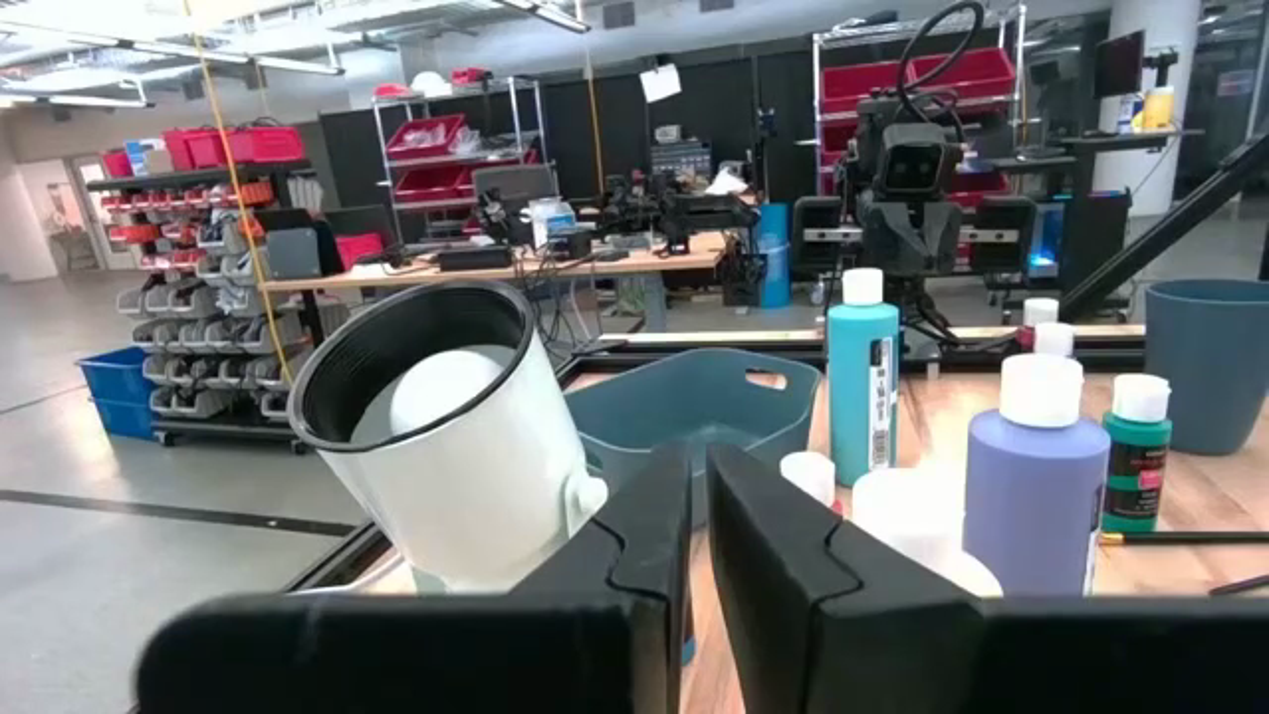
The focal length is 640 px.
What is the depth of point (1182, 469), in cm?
47.1
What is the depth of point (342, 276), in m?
2.43
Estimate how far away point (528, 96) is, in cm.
484.3
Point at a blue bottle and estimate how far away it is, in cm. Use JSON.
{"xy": [861, 330], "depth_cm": 45.1}
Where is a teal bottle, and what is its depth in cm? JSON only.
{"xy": [1139, 427], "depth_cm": 38.2}
